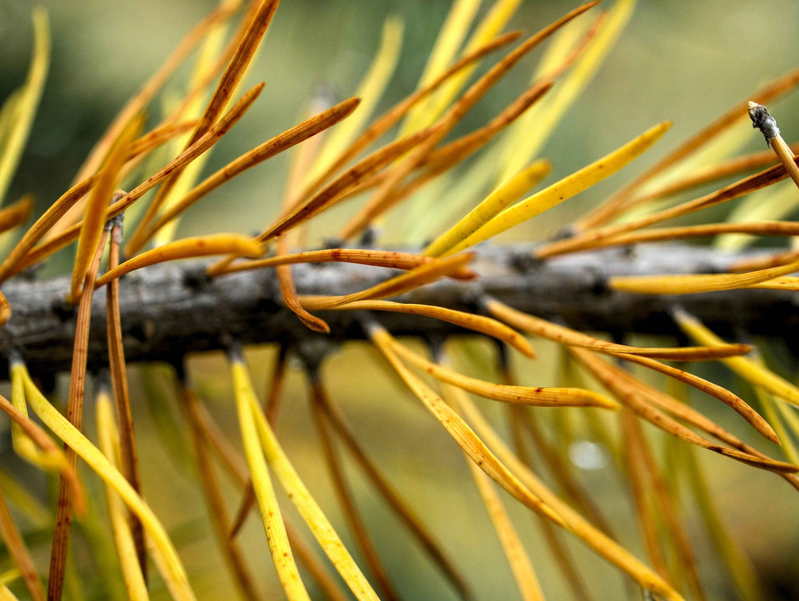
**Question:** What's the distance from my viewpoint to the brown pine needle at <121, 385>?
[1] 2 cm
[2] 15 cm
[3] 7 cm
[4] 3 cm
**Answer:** [3] 7 cm

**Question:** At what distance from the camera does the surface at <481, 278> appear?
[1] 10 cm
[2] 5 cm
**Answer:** [1] 10 cm

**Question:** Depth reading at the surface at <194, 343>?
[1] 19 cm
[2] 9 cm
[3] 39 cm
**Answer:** [2] 9 cm

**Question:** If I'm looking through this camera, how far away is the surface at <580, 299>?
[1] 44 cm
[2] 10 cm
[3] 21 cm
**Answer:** [2] 10 cm

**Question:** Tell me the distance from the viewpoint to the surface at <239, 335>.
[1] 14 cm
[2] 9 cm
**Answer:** [2] 9 cm

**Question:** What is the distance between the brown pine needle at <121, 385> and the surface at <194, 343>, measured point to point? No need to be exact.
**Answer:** 2 cm

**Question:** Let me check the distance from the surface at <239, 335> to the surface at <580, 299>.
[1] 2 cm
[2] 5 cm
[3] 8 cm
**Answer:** [2] 5 cm

